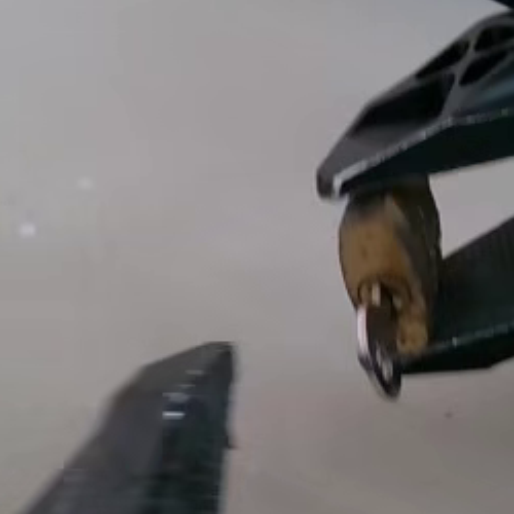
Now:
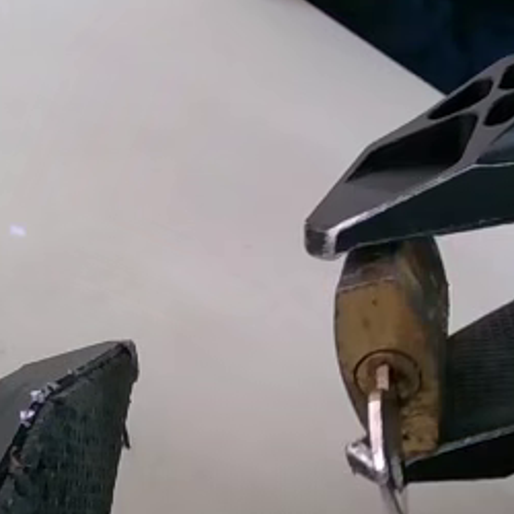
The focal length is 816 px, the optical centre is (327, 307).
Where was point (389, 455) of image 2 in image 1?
moved
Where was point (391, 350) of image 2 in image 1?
moved
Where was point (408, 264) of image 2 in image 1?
moved
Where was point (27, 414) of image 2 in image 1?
on the gripper
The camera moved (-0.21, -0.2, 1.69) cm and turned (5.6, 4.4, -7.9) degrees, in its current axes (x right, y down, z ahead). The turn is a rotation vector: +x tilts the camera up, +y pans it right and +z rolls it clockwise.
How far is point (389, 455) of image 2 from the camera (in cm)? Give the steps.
In image 1: it moved, so can't triangulate
Depth: about 10.1 cm
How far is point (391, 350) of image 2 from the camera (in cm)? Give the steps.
In image 1: it moved, so can't triangulate
Depth: about 9.9 cm
